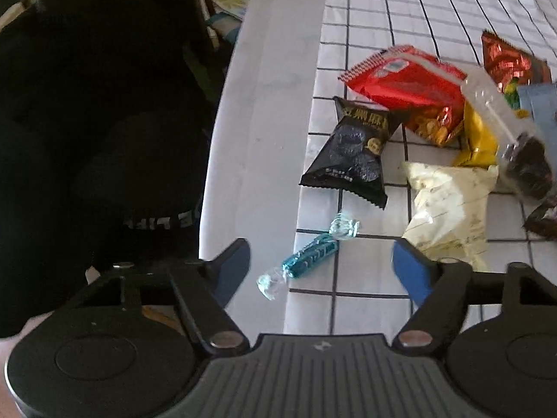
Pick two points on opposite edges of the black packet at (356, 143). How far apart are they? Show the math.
True size ≈ 5.8 cm
Edges: (343, 190), (367, 107)
Size in the image = sqrt((367 - 343)^2 + (190 - 107)^2) = 86 px
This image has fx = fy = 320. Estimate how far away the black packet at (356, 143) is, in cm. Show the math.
Distance = focal length * true size / size in the image = 320 * 5.8 / 86 = 21.6 cm
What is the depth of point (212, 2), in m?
0.712
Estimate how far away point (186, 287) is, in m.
0.078
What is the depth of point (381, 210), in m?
0.211
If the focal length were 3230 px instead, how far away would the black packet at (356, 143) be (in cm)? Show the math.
Distance = focal length * true size / size in the image = 3230 * 5.8 / 86 = 217.8 cm
